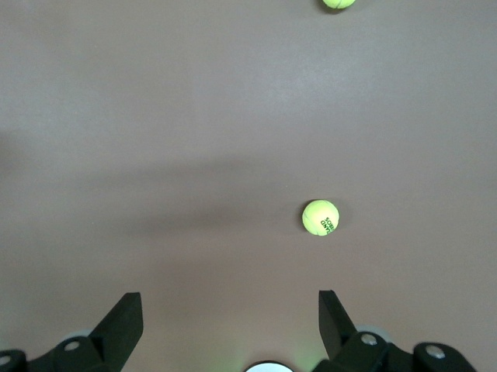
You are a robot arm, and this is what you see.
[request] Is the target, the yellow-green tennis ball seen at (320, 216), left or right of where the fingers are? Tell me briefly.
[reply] To center on the yellow-green tennis ball seen at (320, 216), the arm must translate right.
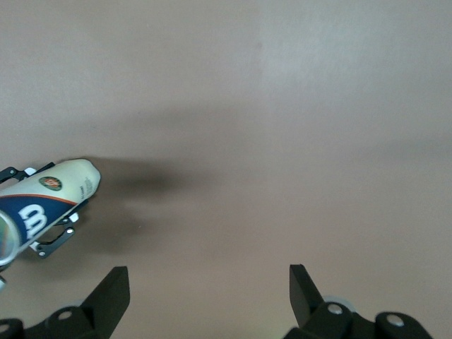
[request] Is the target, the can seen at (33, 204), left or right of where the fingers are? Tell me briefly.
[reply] To center on the can seen at (33, 204), the arm must translate left.
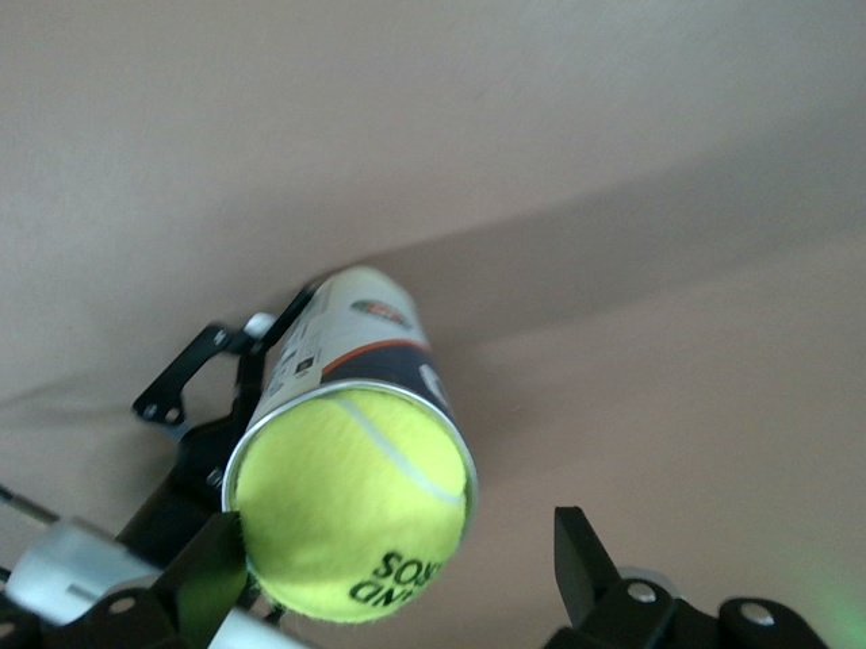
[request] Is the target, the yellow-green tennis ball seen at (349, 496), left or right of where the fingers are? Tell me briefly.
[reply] To center on the yellow-green tennis ball seen at (349, 496), the arm must translate left.
